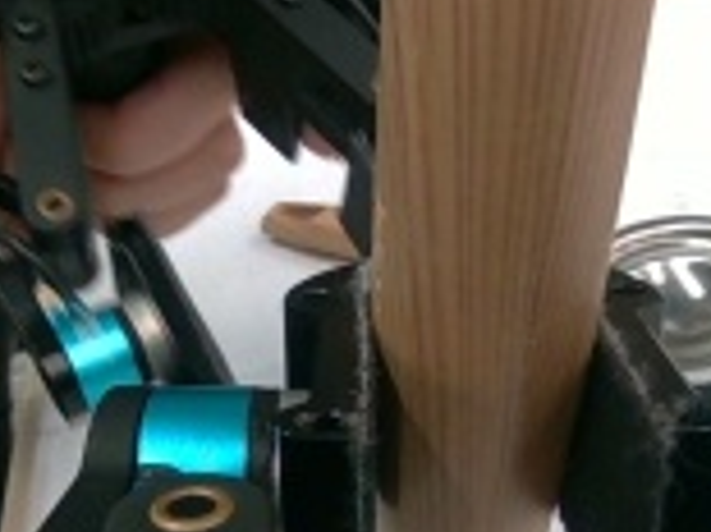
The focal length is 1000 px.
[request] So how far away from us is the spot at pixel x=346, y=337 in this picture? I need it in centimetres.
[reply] Approximately 9.0 cm.
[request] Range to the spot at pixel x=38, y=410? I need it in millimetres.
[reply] It's 357 mm away.
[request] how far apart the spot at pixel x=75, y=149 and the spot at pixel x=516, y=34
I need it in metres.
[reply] About 0.109 m, straight-line.
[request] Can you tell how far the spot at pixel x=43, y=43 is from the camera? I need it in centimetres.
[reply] 17.3 cm or so.
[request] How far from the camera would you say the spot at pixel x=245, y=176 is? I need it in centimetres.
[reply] Maybe 45.7 cm.
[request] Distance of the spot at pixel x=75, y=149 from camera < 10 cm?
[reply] No
